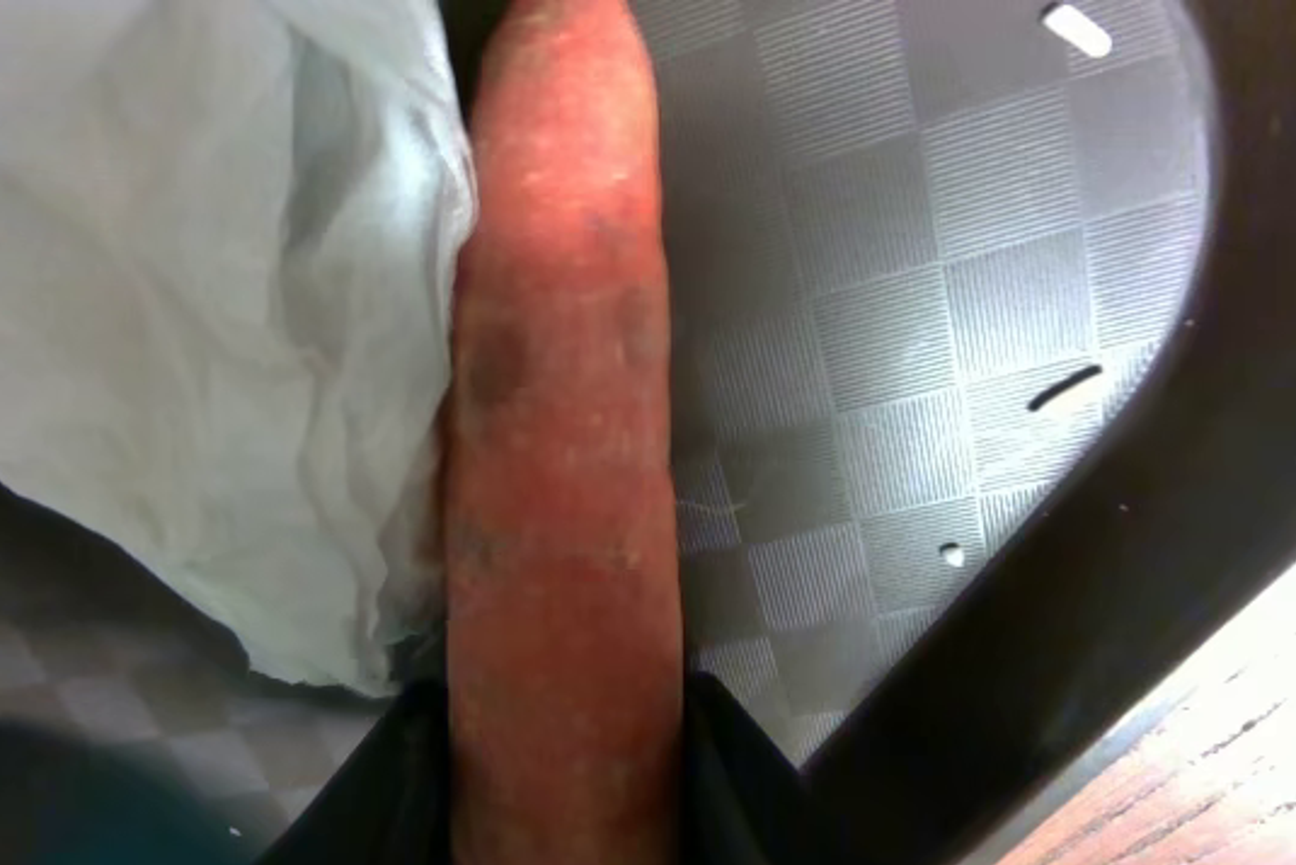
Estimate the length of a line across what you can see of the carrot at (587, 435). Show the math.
True span ≈ 2.0 cm
Endpoints: (451, 440), (666, 433)
Span in the image = √((666 − 451)² + (440 − 433)²) = 215 px
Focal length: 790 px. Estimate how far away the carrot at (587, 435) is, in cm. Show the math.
Depth = focal length × true span ÷ span in the image = 790 × 2.0 ÷ 215 = 7.3 cm
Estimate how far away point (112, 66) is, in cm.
6.2
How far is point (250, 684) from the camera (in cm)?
10.7
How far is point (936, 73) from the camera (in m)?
0.07
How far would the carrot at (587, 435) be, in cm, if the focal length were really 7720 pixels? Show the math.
Depth = focal length × true span ÷ span in the image = 7720 × 2.0 ÷ 215 = 71.8 cm
